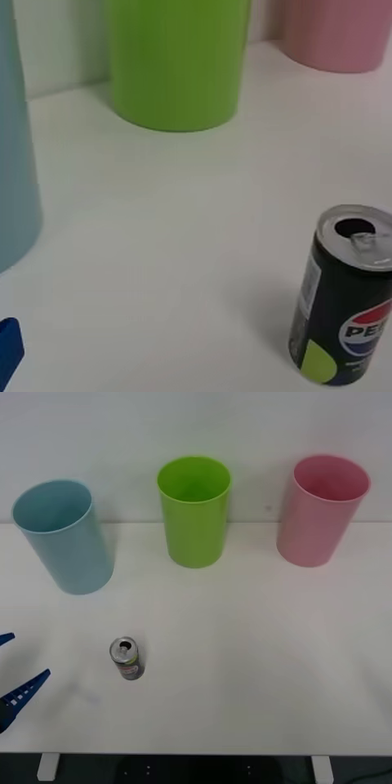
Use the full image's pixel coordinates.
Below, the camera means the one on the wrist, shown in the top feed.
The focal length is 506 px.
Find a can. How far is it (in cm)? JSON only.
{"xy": [350, 295], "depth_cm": 26.3}
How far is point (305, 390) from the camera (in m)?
0.30
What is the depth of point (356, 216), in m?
0.29
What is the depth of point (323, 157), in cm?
52.6
